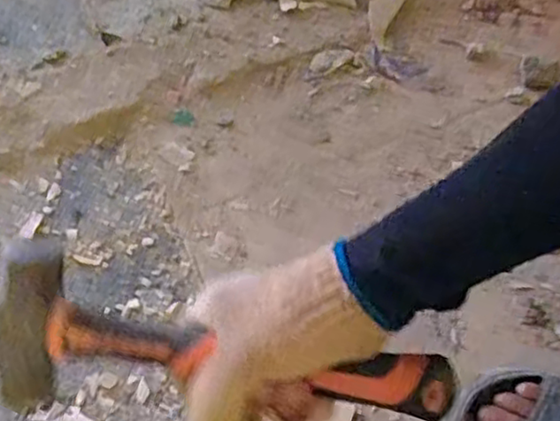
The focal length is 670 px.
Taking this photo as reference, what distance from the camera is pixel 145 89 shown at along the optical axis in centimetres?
74.6

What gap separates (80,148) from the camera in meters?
0.713

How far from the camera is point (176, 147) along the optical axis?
71.7 cm

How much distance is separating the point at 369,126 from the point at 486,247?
381mm

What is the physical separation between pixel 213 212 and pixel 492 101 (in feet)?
1.138

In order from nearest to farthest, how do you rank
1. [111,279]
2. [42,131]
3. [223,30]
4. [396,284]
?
[396,284] → [111,279] → [42,131] → [223,30]

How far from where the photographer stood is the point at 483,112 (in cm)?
77.1

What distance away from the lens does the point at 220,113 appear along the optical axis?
2.434 feet

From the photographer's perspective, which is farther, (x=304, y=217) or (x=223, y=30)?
(x=223, y=30)

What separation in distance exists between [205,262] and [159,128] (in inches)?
6.64

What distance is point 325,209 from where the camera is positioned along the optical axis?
2.256 feet

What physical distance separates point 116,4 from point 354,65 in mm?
297

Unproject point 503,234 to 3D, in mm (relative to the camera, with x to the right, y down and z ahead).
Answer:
(124, 13, 383)

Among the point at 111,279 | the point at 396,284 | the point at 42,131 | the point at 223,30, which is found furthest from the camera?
the point at 223,30

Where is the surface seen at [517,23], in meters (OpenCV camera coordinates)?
(0.289, -0.229, 0.848)

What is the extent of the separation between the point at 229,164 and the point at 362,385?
0.368m

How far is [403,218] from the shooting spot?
38.2cm

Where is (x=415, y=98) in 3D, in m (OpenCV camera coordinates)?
(0.154, -0.127, 0.779)

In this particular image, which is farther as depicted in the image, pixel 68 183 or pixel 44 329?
pixel 68 183

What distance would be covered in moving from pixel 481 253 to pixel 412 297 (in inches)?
1.88

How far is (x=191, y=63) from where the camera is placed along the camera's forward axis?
2.508ft

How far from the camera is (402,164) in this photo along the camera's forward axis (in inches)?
28.65
